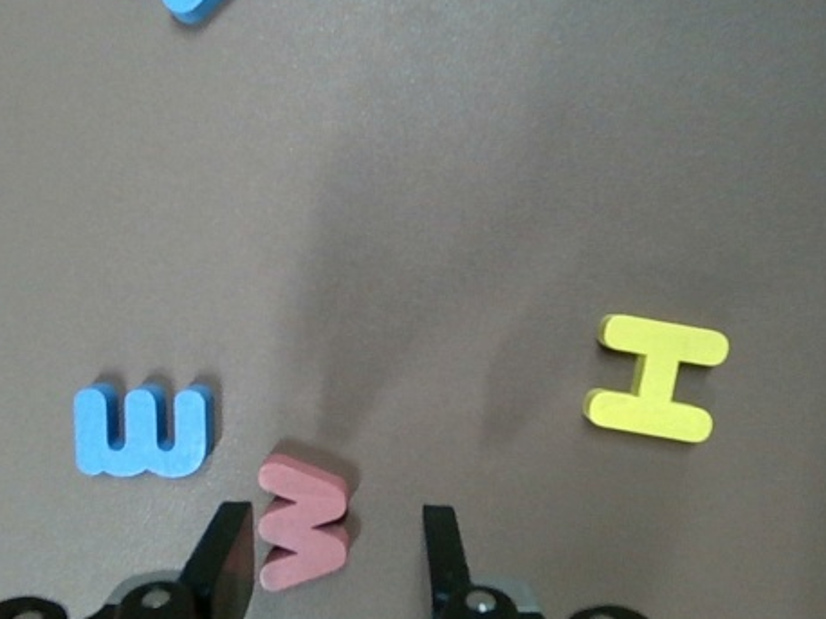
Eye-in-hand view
**Question:** What's the left-right and up-down distance between where the gripper is pointing and the small yellow foam letter near (648, 410)?
**Answer:** Right by 8.0 centimetres and up by 3.2 centimetres.

**Question:** Camera-to-small yellow foam letter near (648, 410) range?
**Answer:** 18.0 centimetres.

